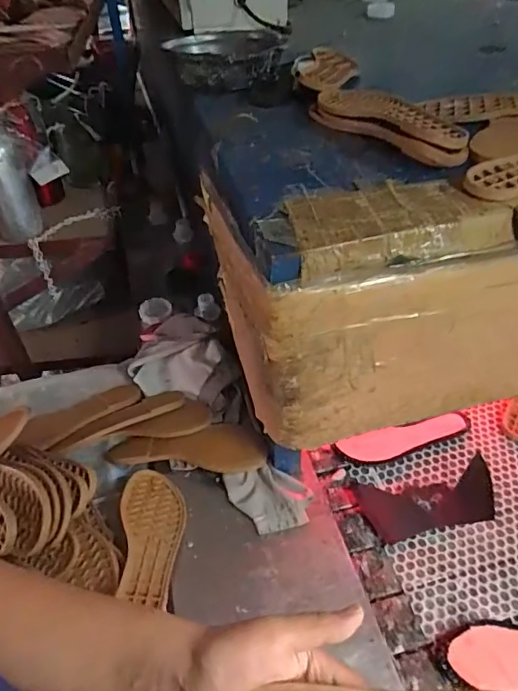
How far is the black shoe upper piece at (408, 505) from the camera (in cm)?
74.1
